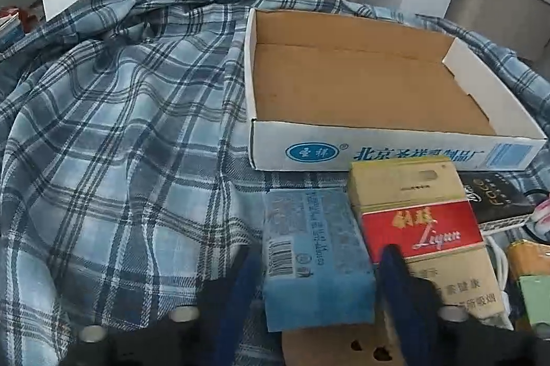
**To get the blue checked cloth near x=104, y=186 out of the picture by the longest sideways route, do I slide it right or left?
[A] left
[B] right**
B

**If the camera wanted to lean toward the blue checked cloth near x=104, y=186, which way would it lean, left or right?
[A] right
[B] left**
B

